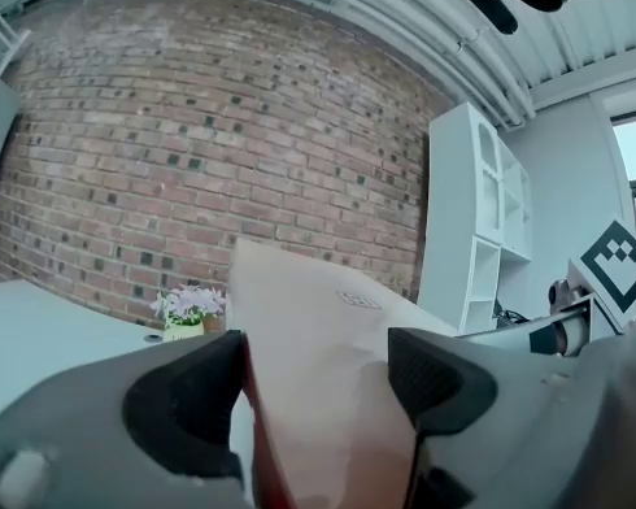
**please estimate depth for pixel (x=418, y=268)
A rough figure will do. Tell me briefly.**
Pixel (x=418, y=268) lies at roughly 942 millimeters from the camera.

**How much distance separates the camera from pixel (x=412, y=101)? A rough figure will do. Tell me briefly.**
The estimated depth of pixel (x=412, y=101) from the camera is 904 millimeters.

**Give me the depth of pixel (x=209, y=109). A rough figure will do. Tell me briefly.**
The camera sees pixel (x=209, y=109) at a depth of 550 millimeters.

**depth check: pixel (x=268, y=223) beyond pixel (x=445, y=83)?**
no

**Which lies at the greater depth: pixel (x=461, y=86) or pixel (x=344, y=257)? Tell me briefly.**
Between pixel (x=461, y=86) and pixel (x=344, y=257), the greater distance from the camera belongs to pixel (x=461, y=86).

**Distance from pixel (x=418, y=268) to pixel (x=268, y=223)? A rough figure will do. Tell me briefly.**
Between pixel (x=268, y=223) and pixel (x=418, y=268), the distance is 764 millimeters.

